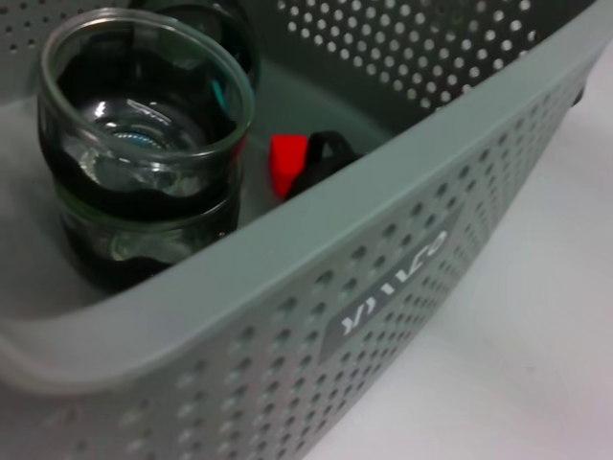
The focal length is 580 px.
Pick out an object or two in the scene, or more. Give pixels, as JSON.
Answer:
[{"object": "stacked glass teacup", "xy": [144, 115]}]

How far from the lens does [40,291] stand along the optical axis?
248 millimetres

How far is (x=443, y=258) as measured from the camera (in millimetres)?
182

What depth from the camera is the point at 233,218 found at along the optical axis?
254 mm

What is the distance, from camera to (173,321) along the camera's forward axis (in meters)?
0.070

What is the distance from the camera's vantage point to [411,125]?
34.1cm

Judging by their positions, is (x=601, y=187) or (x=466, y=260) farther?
(x=601, y=187)

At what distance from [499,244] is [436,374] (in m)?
0.094

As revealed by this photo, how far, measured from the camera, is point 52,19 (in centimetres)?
31.1

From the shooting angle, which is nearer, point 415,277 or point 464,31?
point 415,277

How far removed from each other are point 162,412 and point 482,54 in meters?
0.256

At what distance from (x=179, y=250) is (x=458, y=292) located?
136 mm

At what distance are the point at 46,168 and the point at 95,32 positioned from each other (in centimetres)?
10.5

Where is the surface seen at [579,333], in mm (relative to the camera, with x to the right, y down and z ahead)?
(133, 47, 280)

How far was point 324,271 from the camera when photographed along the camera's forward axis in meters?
0.109

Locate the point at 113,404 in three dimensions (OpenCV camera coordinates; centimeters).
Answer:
(-2.6, 2.4, 8.2)

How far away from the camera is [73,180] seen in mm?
208

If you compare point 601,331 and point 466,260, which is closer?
point 466,260
